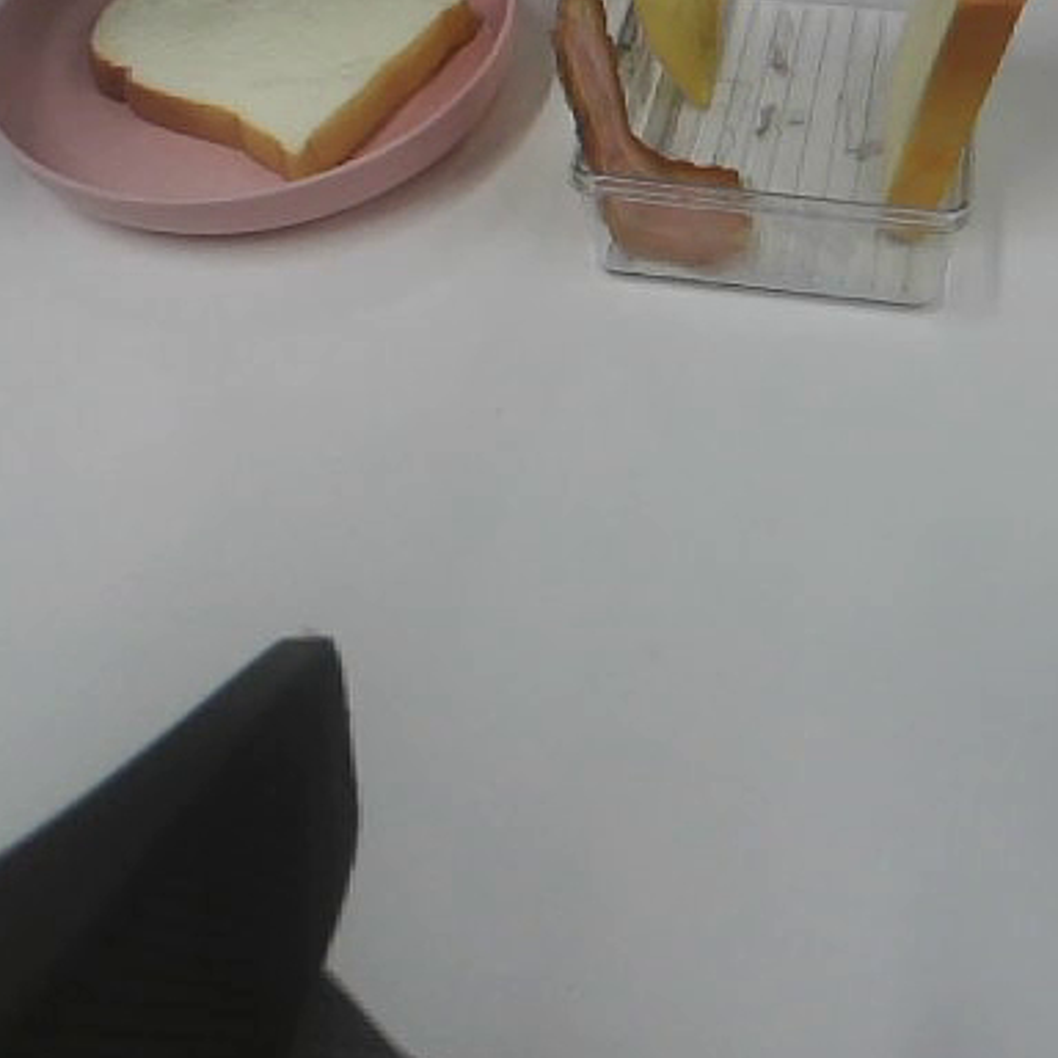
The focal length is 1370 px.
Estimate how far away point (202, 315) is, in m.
0.478
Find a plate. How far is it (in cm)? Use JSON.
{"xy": [130, 172], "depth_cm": 51.6}
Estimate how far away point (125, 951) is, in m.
0.078
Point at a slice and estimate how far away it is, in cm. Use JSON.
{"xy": [279, 50], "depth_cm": 52.9}
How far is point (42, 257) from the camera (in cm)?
49.7
